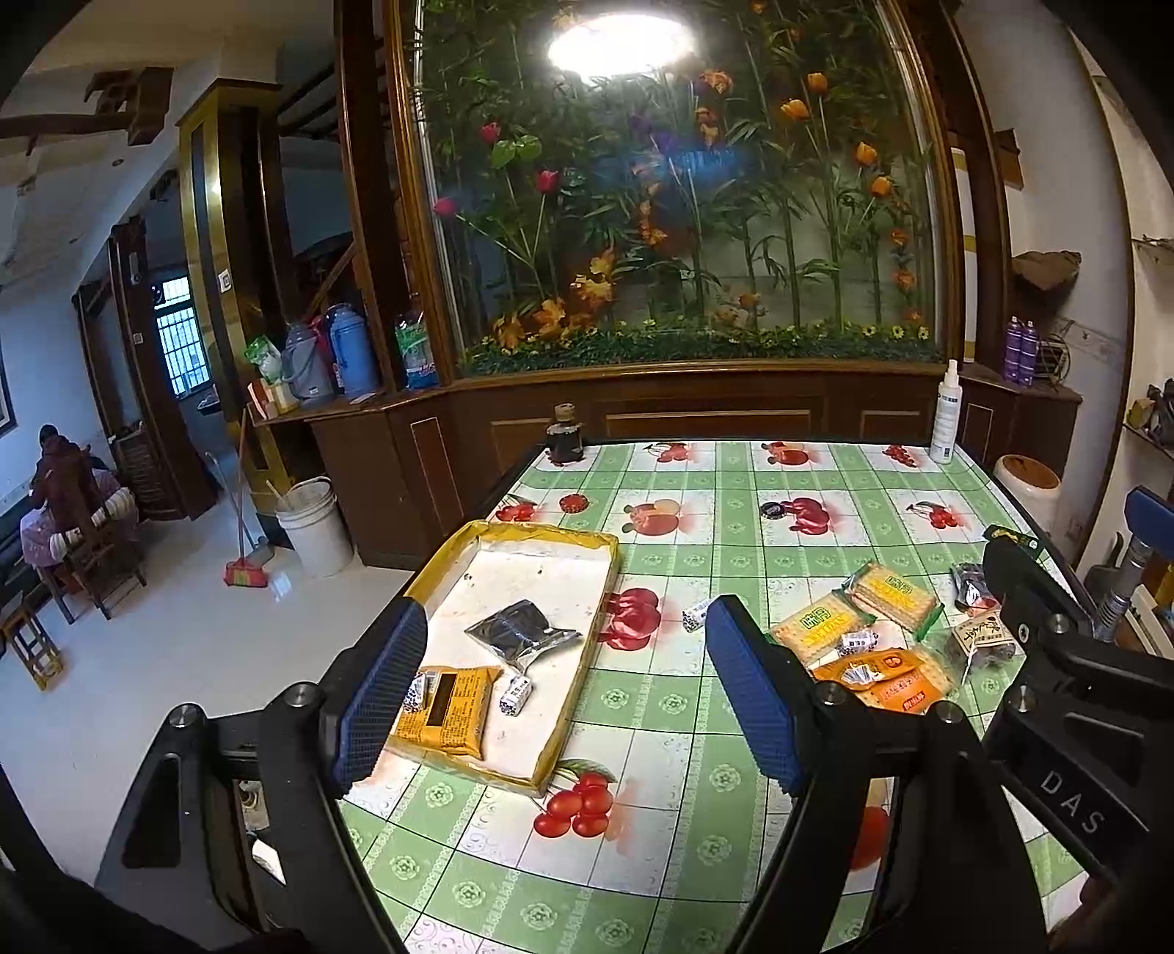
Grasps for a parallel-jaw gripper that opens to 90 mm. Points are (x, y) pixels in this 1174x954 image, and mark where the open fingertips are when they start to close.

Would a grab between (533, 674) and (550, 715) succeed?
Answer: No

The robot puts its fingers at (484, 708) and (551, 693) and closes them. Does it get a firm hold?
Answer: No

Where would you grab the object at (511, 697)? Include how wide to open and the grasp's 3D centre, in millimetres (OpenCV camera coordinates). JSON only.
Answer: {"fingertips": [[500, 727], [539, 677]], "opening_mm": 60, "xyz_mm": [-37, 186, 349]}

